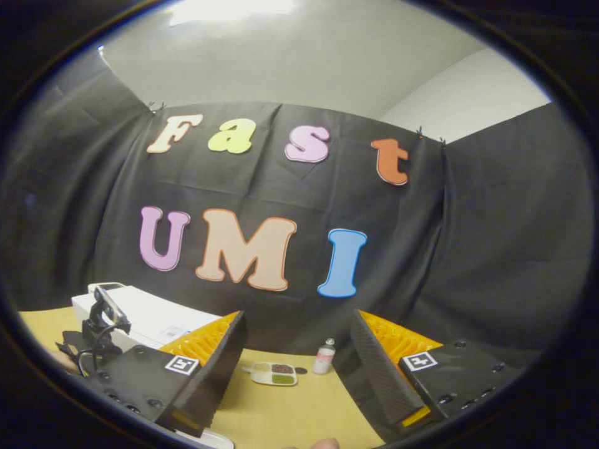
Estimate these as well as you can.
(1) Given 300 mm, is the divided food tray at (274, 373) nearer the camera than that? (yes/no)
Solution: no
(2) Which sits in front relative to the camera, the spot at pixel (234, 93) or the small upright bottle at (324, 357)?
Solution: the small upright bottle at (324, 357)
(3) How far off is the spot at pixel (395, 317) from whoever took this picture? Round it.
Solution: 71 cm
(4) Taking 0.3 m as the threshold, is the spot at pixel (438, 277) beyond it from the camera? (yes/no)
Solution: yes
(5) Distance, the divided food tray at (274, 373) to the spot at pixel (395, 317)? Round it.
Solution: 56 cm
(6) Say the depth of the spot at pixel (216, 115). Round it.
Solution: 77 cm
